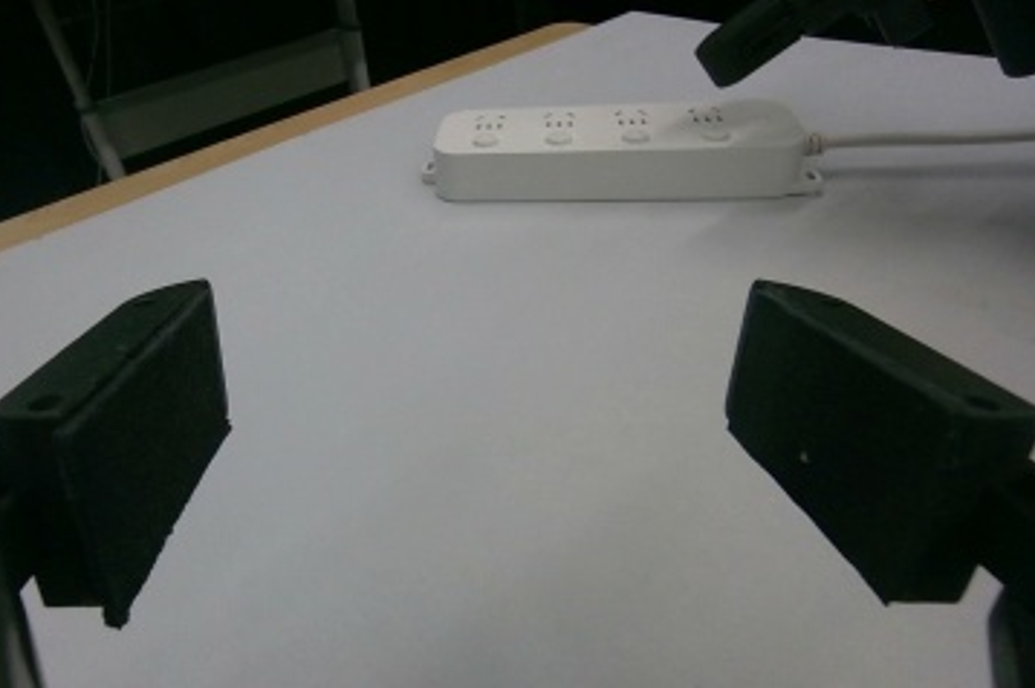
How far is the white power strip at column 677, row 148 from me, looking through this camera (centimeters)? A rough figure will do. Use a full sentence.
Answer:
The white power strip at column 677, row 148 appears at a camera distance of 34 cm.
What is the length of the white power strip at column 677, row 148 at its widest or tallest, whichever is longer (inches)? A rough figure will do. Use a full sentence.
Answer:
At its longest, the white power strip at column 677, row 148 measures roughly 8 in.
